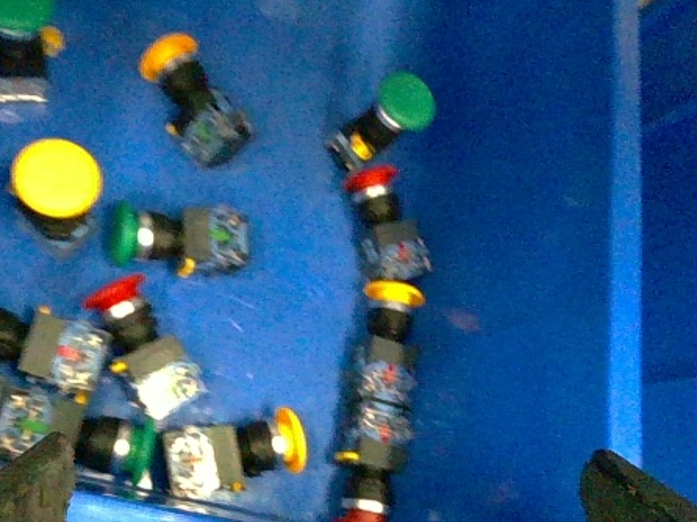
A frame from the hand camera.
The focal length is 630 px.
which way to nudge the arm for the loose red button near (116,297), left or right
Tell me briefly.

I'm going with left.

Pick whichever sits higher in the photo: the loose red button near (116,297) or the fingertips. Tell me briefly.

In the photo, the loose red button near (116,297) appears higher than the fingertips.

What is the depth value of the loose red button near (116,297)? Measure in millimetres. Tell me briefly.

It's about 307 mm away.

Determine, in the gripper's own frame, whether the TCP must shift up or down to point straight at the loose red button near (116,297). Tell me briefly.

Move the gripper down.

